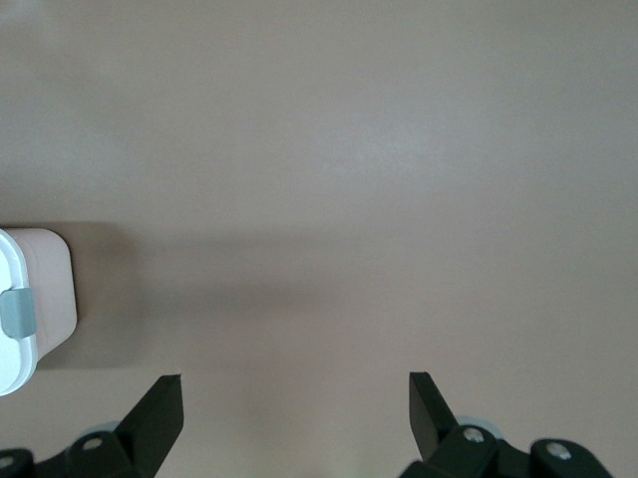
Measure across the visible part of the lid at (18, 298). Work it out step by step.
Real size ≈ 19.3 cm
Edge pixels: (18, 246), (18, 387)
Apparent size = 387 - 246 = 141 px
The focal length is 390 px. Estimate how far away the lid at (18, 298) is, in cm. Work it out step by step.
Distance = focal length · real size / apparent size = 390 · 19.3 / 141 = 53.4 cm
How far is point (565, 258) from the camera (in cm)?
61.7
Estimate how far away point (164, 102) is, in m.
0.600
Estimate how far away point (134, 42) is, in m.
0.588
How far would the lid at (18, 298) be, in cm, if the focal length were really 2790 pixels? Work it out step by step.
Distance = focal length · real size / apparent size = 2790 · 19.3 / 141 = 381.9 cm
